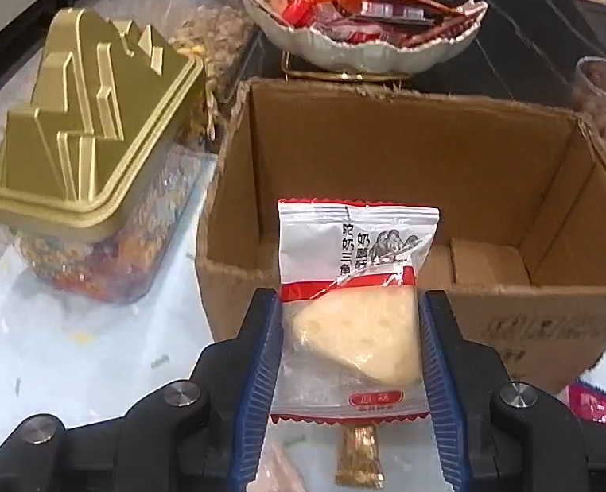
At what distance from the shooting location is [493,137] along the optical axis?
31.1 centimetres

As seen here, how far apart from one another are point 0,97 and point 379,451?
4.892 feet

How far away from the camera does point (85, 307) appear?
36.7cm

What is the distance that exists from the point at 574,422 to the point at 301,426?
0.873 ft

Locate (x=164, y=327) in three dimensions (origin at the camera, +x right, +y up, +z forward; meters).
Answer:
(-0.106, -0.064, 0.361)

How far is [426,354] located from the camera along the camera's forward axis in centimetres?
10.8

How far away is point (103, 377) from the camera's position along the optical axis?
332 millimetres

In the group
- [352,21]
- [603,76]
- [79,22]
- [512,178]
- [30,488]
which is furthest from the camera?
[352,21]

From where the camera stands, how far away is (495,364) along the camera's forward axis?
9.1cm

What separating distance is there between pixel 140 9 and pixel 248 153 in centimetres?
162.0

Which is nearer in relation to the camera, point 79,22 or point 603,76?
point 79,22

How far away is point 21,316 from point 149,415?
34.7 centimetres

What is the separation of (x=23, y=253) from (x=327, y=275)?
0.325 metres

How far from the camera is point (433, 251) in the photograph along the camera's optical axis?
0.395m

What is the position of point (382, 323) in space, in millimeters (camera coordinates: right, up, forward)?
(19, -19, 119)

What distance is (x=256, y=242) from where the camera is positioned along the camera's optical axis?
0.381 meters

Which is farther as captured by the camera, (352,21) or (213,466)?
(352,21)

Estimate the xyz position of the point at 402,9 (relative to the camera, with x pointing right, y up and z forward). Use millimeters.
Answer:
(100, 241, 453)

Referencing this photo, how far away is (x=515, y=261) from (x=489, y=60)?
0.373 meters

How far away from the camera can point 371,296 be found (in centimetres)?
12.2

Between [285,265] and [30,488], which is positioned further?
[285,265]

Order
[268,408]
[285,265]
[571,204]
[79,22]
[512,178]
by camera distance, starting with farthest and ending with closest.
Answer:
[512,178]
[571,204]
[79,22]
[285,265]
[268,408]

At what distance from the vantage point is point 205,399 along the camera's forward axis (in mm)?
82
